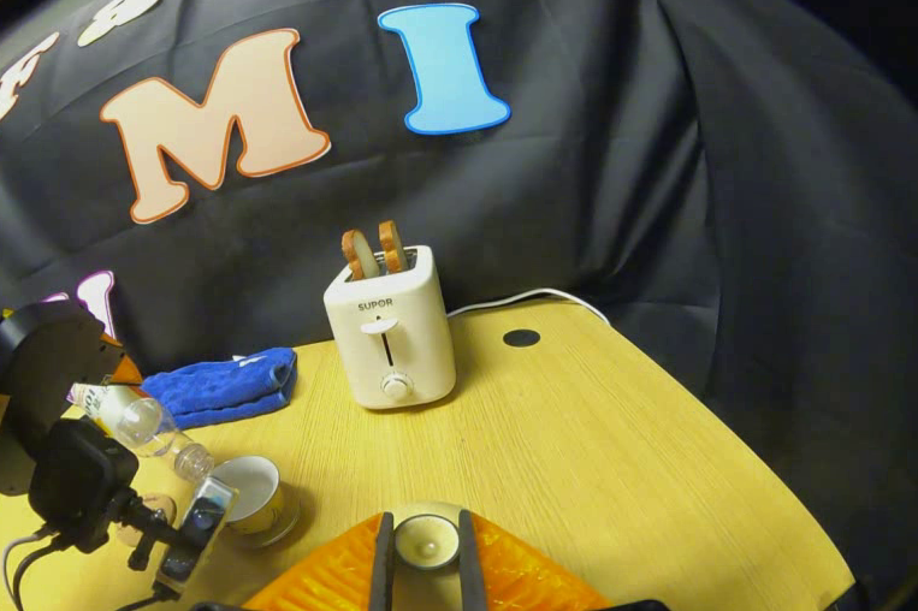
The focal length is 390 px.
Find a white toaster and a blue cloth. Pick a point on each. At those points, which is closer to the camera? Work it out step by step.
White toaster: pixel (385, 309), depth: about 38.6 cm
Blue cloth: pixel (209, 393), depth: about 51.6 cm
Comparison: 38.6 < 51.6
Closer to the camera: white toaster
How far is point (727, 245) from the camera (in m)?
0.487
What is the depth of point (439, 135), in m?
0.514
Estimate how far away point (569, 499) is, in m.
0.275
